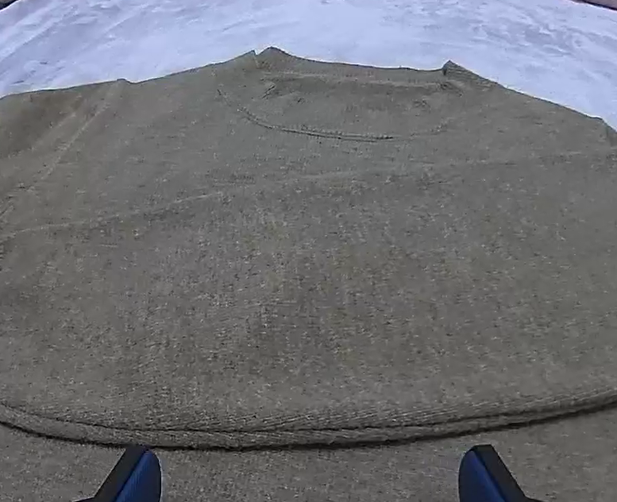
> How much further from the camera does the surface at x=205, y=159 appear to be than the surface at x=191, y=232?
About 4.0 centimeters further away.
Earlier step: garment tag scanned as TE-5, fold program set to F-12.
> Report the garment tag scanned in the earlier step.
TE-5
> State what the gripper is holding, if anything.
Nothing; it looks empty
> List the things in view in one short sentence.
An olive-brown sweater lies folded on a pale lilac cover, with two blue and black gripper tips at the bottom edge.
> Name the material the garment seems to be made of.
Knitted fabric
